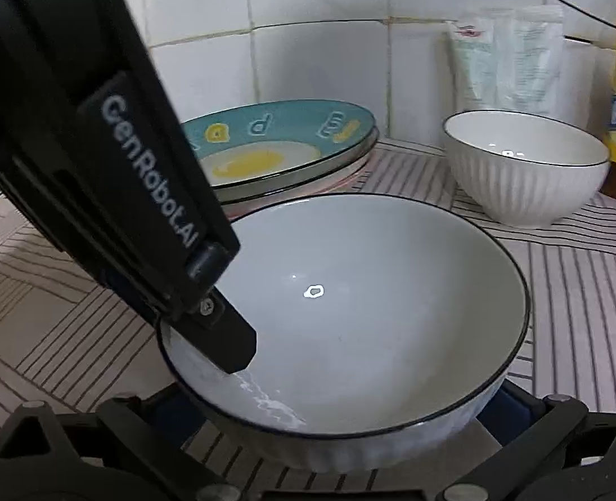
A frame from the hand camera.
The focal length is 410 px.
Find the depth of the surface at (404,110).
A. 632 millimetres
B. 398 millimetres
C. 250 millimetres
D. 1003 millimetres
B

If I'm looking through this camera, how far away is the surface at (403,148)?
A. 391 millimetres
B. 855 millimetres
A

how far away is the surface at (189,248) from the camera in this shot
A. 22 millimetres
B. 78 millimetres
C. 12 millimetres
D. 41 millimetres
B

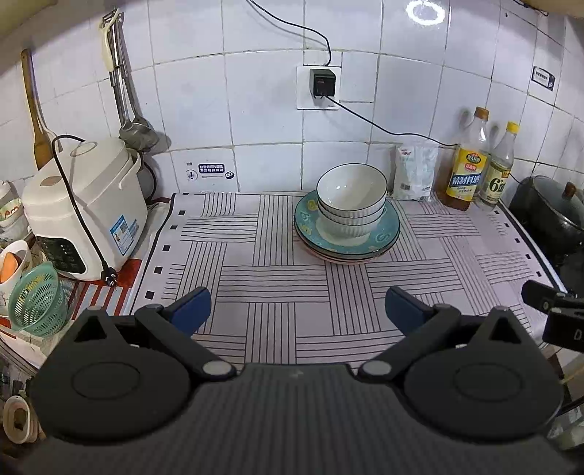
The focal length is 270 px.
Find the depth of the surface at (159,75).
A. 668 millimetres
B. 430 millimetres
B

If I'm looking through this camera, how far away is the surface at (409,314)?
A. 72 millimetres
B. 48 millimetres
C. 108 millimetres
C

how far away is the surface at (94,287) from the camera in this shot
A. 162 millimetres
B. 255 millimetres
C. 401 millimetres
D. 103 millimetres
C

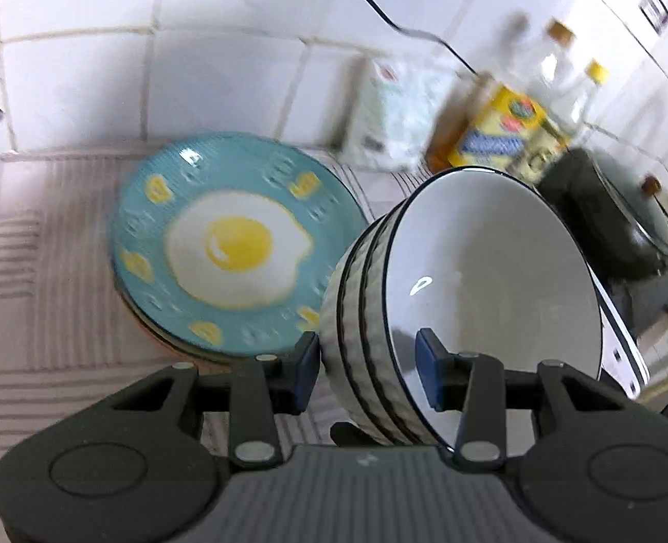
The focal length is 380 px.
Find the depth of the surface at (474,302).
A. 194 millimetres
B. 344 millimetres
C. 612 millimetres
A

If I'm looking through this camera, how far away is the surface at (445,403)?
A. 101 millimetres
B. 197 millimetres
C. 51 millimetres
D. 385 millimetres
A

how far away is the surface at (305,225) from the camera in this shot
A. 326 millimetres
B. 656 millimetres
A

